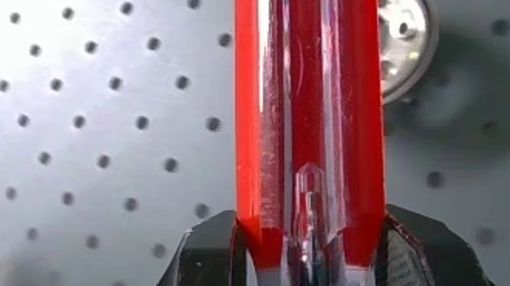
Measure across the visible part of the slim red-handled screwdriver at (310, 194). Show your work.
Physical size ≈ 2.3 cm
Edges: (238, 196), (383, 192)
Size in the image = sqrt((383 - 238)^2 + (196 - 192)^2) = 145 px
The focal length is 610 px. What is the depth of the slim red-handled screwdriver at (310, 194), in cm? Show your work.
Distance = focal length * physical size / size in the image = 610 * 2.3 / 145 = 9.7 cm
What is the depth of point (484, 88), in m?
0.200
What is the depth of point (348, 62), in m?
0.095
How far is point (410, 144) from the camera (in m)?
0.207
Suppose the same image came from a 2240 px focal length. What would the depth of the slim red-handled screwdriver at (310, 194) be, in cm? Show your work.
Distance = focal length * physical size / size in the image = 2240 * 2.3 / 145 = 35.5 cm
